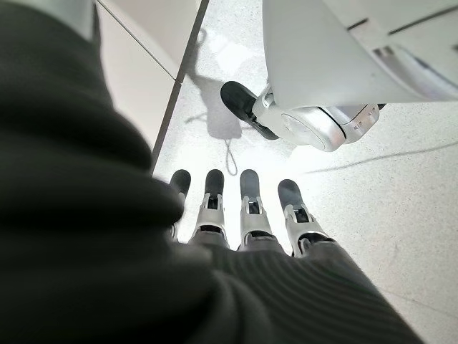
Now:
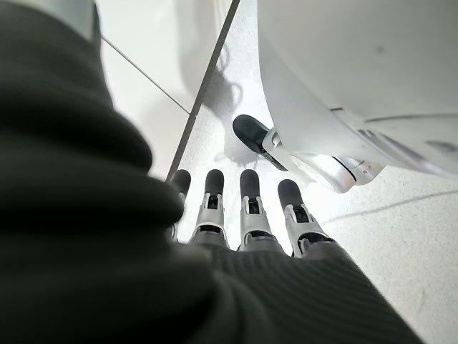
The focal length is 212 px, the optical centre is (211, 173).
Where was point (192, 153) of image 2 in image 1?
[179, 123]
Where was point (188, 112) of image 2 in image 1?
[174, 78]
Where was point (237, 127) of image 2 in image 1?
[225, 95]
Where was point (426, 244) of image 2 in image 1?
[400, 204]
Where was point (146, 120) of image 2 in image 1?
[131, 85]
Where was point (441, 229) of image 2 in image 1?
[415, 190]
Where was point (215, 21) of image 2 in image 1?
out of view
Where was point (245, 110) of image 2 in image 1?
[232, 76]
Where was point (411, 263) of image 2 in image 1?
[386, 221]
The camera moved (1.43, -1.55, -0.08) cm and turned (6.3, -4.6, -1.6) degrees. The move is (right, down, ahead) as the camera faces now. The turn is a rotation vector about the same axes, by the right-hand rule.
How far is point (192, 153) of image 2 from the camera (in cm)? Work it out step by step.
Same point in image 1: (179, 123)
Lens distortion: small
Corrected for the turn = (179, 123) rotated by (-6.3, 4.6, 1.6) degrees = (198, 147)
Disparity in x = 198 - 192 = 6 px, too small to triangulate
Estimated depth: about 55.3 cm
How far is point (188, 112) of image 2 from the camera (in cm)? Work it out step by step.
Same point in image 1: (174, 78)
Lens distortion: small
Corrected for the turn = (174, 78) rotated by (-6.3, 4.6, 1.6) degrees = (195, 105)
Disparity in x = 195 - 188 = 7 px, too small to triangulate
Estimated depth: about 49.8 cm
